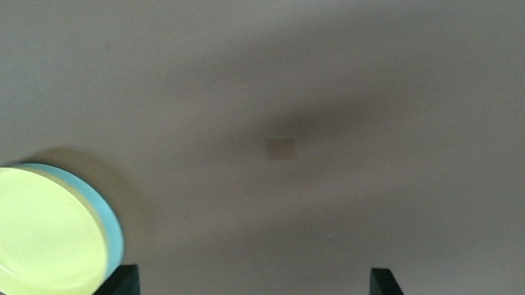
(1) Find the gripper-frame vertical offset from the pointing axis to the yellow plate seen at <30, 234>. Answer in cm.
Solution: 9.1 centimetres down
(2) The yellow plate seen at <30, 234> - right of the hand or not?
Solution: No
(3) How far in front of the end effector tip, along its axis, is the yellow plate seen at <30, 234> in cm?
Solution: 27.8 centimetres
